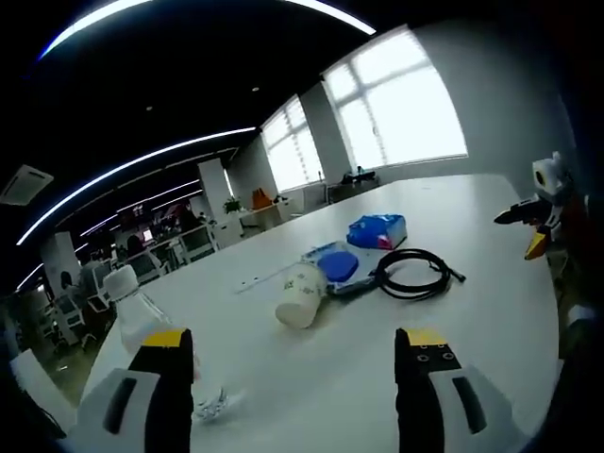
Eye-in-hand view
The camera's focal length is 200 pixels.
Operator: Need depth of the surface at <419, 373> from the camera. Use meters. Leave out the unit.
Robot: 0.061
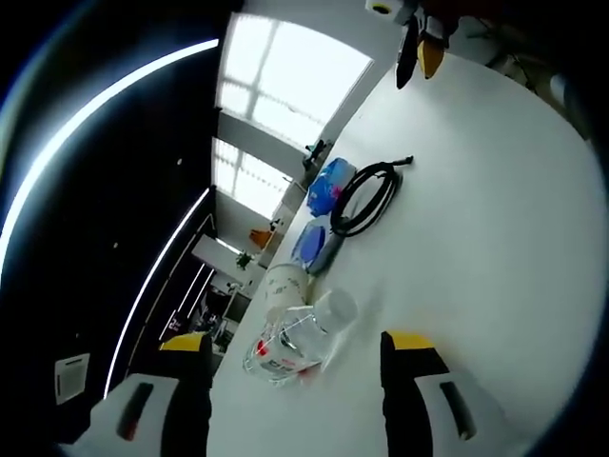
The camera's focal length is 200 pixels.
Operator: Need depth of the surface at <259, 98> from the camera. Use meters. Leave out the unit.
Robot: 2.251
